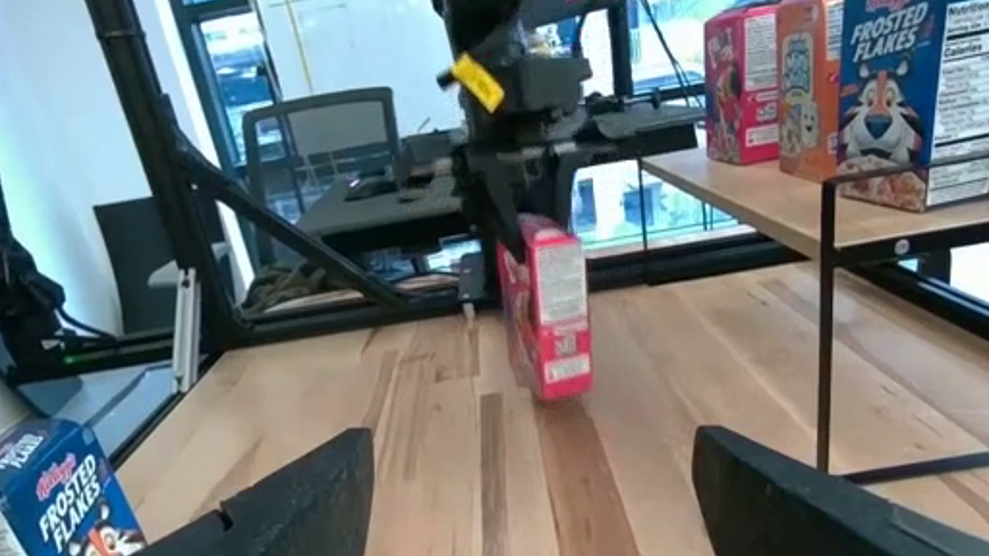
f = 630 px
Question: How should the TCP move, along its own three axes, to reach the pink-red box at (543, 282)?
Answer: 3cm to the right, 6cm down and 34cm forward.

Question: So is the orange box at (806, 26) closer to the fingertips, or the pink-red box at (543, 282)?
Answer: The pink-red box.

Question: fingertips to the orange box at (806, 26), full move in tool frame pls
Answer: 21cm to the right, 11cm up and 37cm forward.

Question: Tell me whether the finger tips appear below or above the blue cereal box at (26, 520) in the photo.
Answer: Above.

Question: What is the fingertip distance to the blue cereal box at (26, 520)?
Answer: 28cm.

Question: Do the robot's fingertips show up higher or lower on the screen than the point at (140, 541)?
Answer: Higher.

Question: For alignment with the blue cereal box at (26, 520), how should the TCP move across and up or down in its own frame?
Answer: 22cm to the left and 12cm down.

